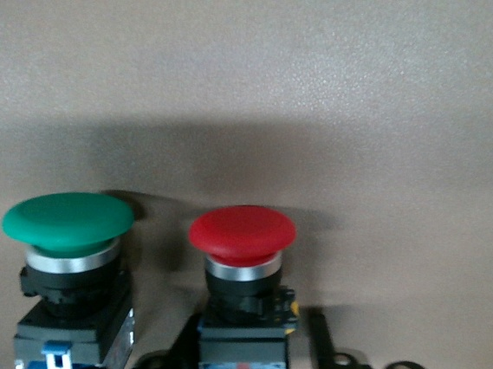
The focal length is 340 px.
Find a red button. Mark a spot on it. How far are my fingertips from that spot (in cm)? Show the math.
Where the fingertips would meet: pixel (257, 331), depth ≈ 16.4 cm
Red button: pixel (243, 236), depth ≈ 12.1 cm
Forward = object depth - fingertip depth = 12.1 - 16.4 = -4.3 cm
Right of the fingertips ≈ -0.2 cm
Down from the fingertips ≈ -5.0 cm
Total distance = sqrt(forward^2 + right^2 + down^2) = sqrt((-4.3)^2 + (-0.2)^2 + (-5.0)^2) = 6.6 cm
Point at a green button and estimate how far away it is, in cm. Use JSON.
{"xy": [72, 224], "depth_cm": 11.5}
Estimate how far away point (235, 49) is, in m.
0.124
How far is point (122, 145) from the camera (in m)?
0.132
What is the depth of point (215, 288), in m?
0.125
